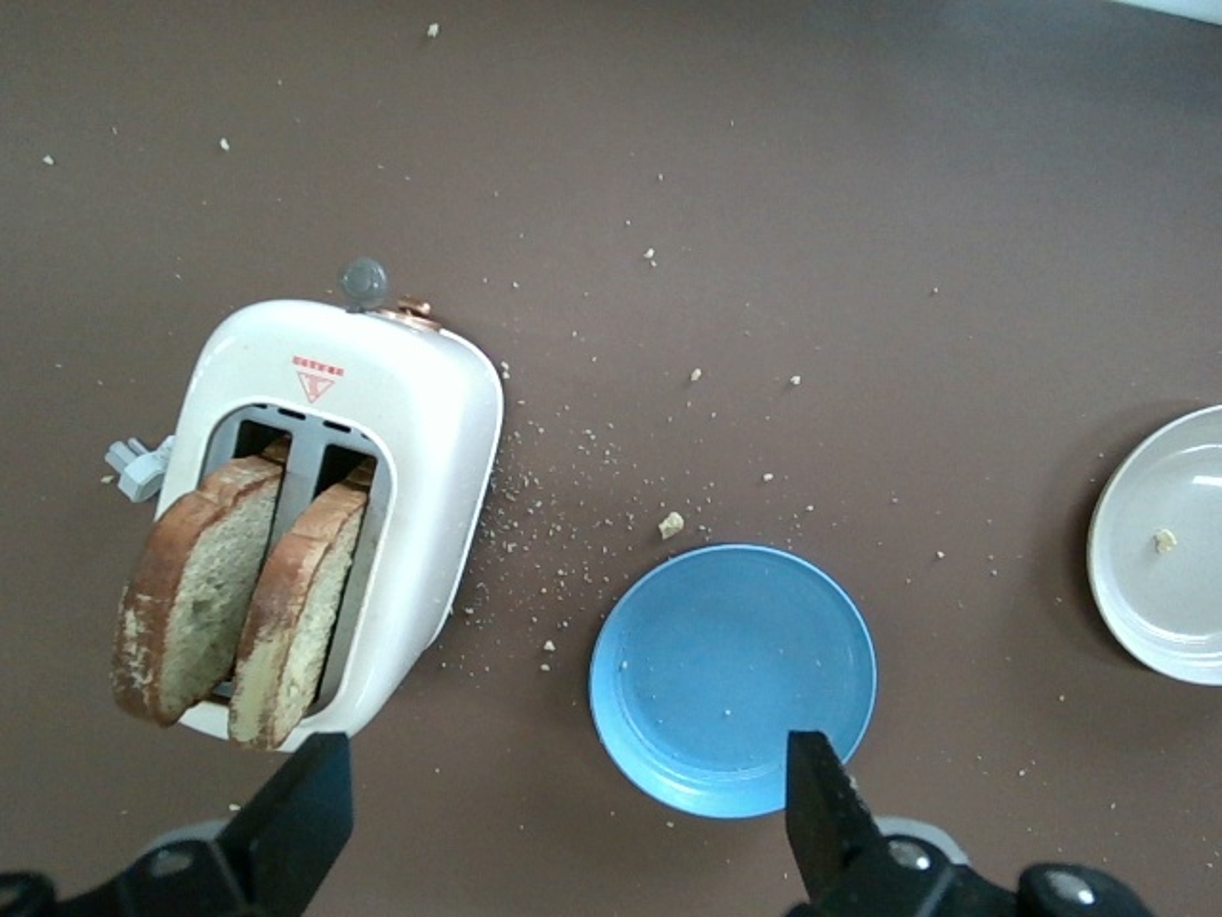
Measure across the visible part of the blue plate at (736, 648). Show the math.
Actual span ≈ 19.5 cm
Edge pixels: (618, 762), (845, 594)
Apparent span = sqrt((845 - 618)^2 + (762 - 594)^2) = 282 px
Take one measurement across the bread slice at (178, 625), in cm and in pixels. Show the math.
Actual span ≈ 10.7 cm
Edge pixels: (151, 719), (225, 464)
Apparent span = sqrt((225 - 151)^2 + (719 - 464)^2) = 266 px
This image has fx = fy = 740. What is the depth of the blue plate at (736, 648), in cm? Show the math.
Distance = focal length * actual span / apparent span = 740 * 19.5 / 282 = 51.2 cm
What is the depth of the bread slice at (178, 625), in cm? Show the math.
Distance = focal length * actual span / apparent span = 740 * 10.7 / 266 = 29.8 cm
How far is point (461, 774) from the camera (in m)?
0.54
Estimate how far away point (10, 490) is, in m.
0.50
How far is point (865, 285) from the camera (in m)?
0.50
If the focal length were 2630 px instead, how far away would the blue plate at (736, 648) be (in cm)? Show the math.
Distance = focal length * actual span / apparent span = 2630 * 19.5 / 282 = 181.9 cm
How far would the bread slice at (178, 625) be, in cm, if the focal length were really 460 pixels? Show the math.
Distance = focal length * actual span / apparent span = 460 * 10.7 / 266 = 18.5 cm
